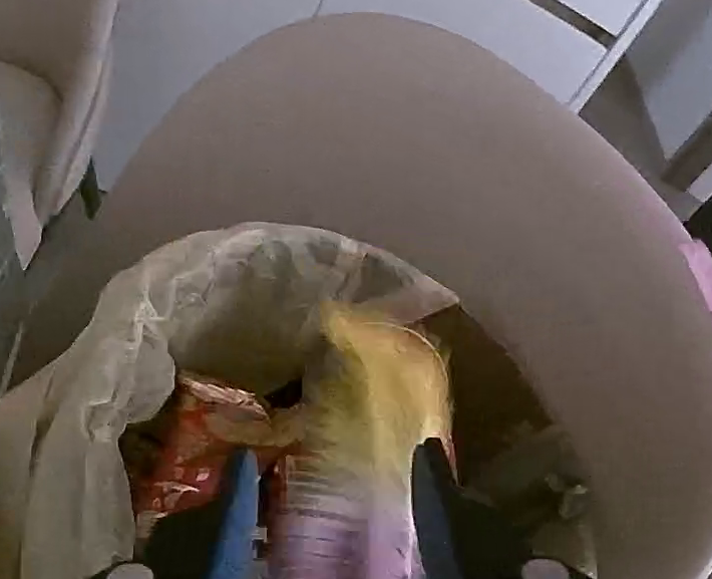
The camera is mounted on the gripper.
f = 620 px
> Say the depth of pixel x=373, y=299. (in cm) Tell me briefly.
Measured from the camera, pixel x=373, y=299 is 26.9 cm away.
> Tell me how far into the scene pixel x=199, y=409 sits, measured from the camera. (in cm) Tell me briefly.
Judging by eye, pixel x=199, y=409 is 22.1 cm from the camera.
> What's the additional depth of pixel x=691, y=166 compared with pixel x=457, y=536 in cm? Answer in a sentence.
The difference in camera distance, pixel x=691, y=166 minus pixel x=457, y=536, is 233.0 cm.
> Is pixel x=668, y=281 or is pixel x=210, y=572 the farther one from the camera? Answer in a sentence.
Comparing pixel x=210, y=572 and pixel x=668, y=281, the more distant object is pixel x=668, y=281.
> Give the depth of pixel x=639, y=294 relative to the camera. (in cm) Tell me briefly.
From the lens, pixel x=639, y=294 is about 25.3 cm away.
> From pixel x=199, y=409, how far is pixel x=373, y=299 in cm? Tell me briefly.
As the crow flies, pixel x=199, y=409 to pixel x=373, y=299 is 9.1 cm.
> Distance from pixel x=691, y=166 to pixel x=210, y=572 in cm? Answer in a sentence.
Pixel x=691, y=166 lies at a distance from pixel x=210, y=572 of about 284.8 cm.
